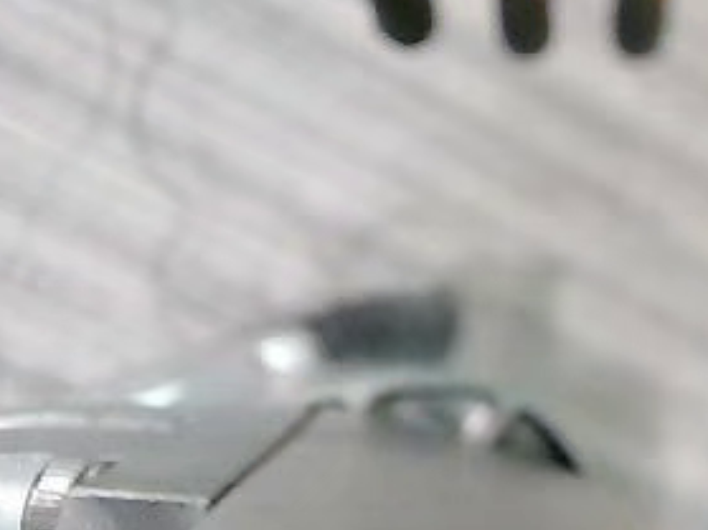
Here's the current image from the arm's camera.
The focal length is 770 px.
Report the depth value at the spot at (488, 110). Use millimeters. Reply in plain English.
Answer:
The spot at (488, 110) has a depth from the camera of 597 mm.
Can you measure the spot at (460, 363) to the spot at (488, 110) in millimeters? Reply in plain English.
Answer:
From the spot at (460, 363) to the spot at (488, 110) it is 201 mm.
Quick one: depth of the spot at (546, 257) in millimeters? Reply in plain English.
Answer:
The spot at (546, 257) has a depth from the camera of 586 mm.
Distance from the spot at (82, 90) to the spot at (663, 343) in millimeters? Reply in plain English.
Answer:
The real-world distance between the spot at (663, 343) and the spot at (82, 90) is approximately 465 mm.
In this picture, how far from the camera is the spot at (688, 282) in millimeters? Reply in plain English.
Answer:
Along the camera's viewing axis, the spot at (688, 282) is 595 mm out.
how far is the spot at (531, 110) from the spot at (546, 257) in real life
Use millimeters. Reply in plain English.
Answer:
The direct distance between the spot at (546, 257) and the spot at (531, 110) works out to 122 mm.
